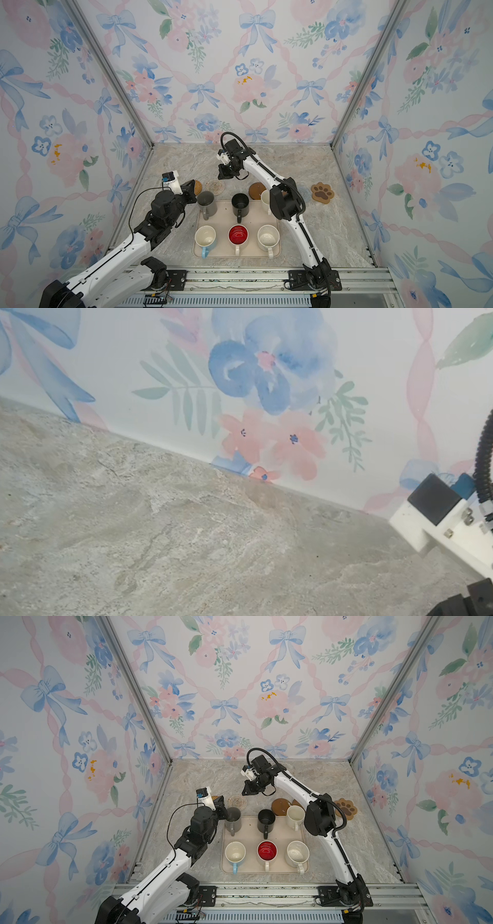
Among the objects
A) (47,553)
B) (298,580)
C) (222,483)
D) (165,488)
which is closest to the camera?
(47,553)

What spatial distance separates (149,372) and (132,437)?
0.09 m

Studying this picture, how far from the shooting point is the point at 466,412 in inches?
20.19

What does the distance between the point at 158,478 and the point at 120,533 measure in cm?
9.6

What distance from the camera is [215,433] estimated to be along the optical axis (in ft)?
1.86

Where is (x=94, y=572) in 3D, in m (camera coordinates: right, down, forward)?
(-0.130, 0.095, 0.379)

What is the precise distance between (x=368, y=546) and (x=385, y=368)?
0.22 meters

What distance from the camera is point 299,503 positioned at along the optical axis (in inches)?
21.34

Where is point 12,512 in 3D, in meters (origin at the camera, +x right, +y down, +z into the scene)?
(-0.201, 0.049, 0.414)

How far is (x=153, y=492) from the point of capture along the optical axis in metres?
0.48

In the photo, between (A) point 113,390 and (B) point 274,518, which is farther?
(A) point 113,390

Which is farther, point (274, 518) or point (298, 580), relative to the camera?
point (274, 518)

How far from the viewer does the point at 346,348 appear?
1.637 ft

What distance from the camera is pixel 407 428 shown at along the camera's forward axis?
1.751ft

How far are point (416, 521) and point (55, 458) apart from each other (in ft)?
1.29

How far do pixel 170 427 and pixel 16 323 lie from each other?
0.572 feet

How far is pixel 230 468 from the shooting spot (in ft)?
1.93

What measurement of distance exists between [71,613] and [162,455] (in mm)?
235

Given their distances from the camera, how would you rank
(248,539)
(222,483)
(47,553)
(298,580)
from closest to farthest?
(47,553) < (298,580) < (248,539) < (222,483)

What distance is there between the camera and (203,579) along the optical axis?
0.40 meters

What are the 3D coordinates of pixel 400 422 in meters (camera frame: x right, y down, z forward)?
(0.212, -0.053, 0.530)

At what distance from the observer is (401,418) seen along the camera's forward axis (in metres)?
0.53

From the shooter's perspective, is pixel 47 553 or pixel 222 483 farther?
pixel 222 483
